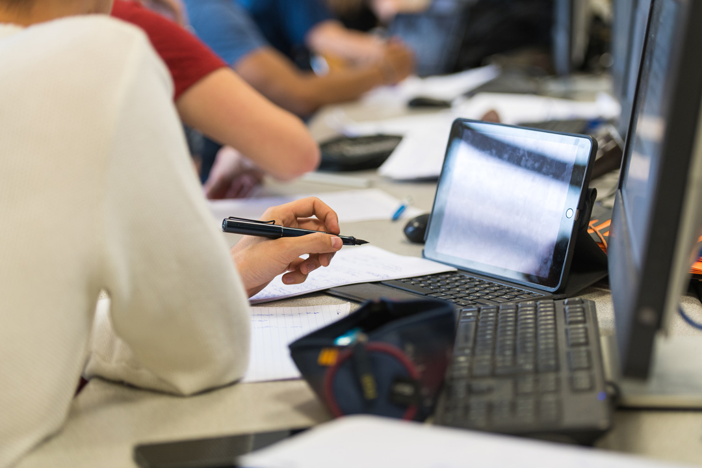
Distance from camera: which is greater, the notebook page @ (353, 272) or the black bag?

the notebook page

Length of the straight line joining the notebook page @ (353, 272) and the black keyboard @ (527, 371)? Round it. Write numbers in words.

thirty-four centimetres

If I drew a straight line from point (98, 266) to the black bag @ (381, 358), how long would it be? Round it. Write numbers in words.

twenty-four centimetres

